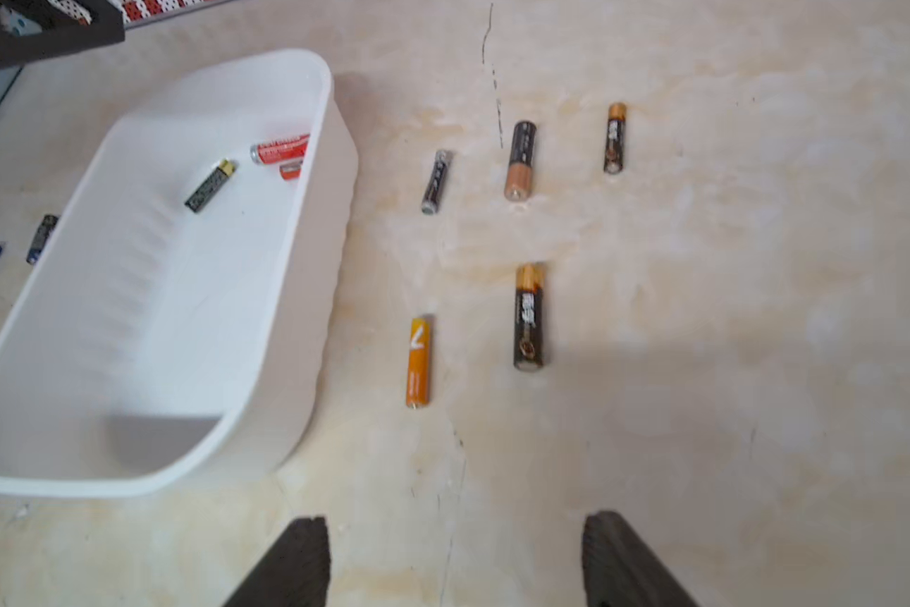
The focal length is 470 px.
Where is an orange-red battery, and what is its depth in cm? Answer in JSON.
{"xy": [419, 350], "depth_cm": 24.6}
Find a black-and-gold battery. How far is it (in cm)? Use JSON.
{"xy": [531, 273], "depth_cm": 24.9}
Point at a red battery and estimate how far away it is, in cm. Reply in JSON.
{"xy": [283, 150], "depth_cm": 34.1}
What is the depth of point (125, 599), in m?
0.230
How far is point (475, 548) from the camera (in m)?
0.201
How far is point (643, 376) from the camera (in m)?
0.217
